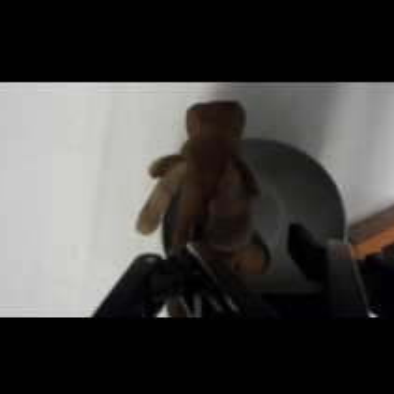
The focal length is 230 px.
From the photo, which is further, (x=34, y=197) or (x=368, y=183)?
(x=34, y=197)

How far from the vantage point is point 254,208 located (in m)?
0.27

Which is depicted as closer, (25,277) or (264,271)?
(264,271)

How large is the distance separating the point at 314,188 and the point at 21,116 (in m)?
0.35

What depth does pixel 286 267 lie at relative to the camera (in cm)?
24.5

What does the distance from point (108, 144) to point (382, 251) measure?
32.4 cm

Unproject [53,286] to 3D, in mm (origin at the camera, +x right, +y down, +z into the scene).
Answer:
(-183, 115, 290)

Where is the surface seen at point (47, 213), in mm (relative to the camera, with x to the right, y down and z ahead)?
(-186, 21, 286)

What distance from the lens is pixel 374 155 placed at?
26.0 centimetres

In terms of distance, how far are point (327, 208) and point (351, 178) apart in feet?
0.25

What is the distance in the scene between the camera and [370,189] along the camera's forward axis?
0.860 feet

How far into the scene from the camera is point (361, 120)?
258 mm

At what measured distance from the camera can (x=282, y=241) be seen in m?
0.26

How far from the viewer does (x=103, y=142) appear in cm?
27.7

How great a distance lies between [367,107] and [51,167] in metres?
0.38

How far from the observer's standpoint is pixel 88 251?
285 millimetres

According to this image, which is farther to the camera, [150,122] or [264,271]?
[150,122]
